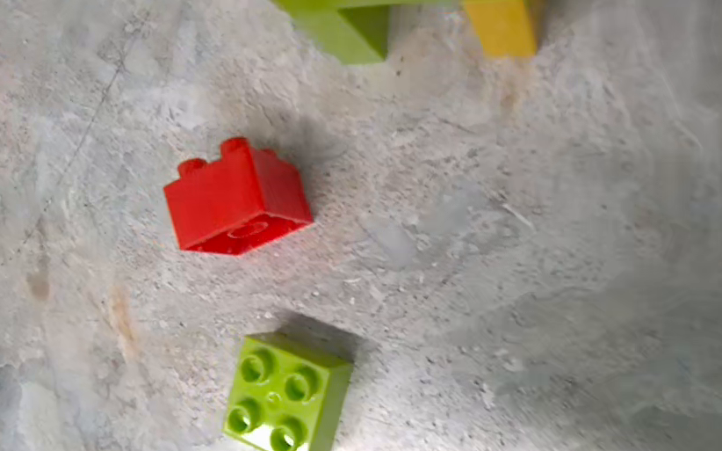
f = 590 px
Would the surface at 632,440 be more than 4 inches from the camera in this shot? Yes
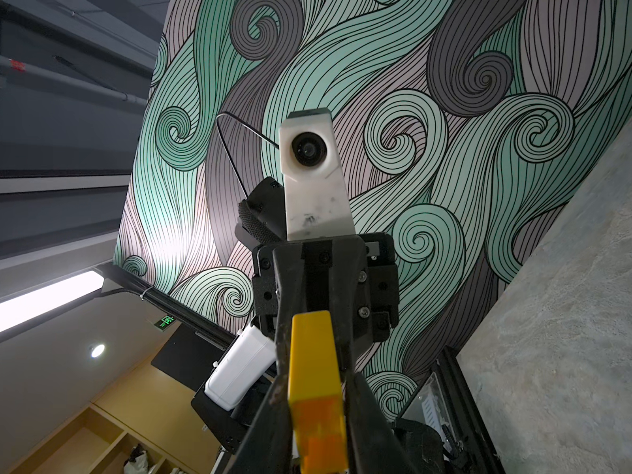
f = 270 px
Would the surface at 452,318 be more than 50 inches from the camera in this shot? No
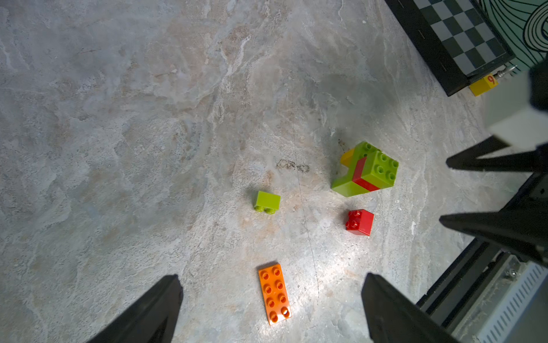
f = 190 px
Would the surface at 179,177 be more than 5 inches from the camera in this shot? Yes
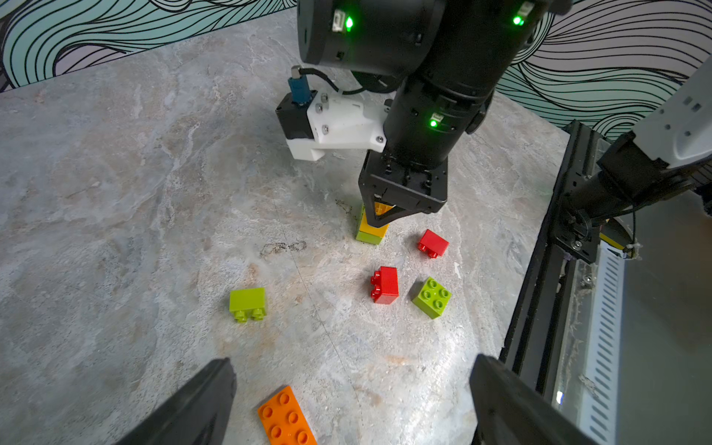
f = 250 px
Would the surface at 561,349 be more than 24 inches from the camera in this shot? No
